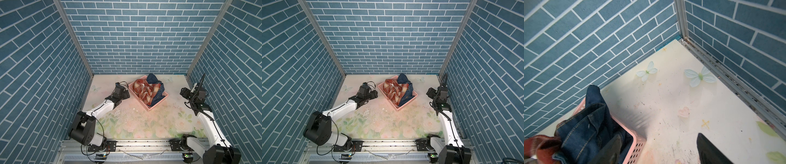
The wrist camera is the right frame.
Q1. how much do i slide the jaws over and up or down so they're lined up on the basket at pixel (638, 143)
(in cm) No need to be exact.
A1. 5 cm to the left, 17 cm down

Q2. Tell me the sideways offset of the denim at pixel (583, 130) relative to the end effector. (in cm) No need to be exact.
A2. 17 cm to the left

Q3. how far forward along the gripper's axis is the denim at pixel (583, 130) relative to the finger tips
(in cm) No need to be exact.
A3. approximately 9 cm

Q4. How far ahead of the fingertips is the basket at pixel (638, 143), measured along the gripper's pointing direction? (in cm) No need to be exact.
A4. approximately 11 cm

